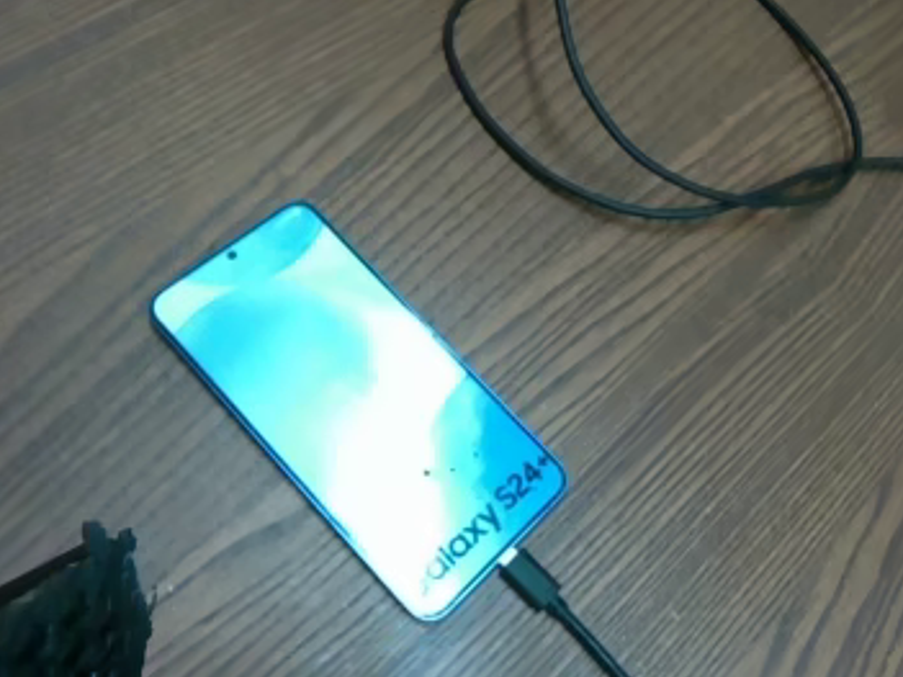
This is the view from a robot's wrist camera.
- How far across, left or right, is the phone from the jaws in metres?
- left: 0.072 m
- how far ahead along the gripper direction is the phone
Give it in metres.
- about 0.191 m
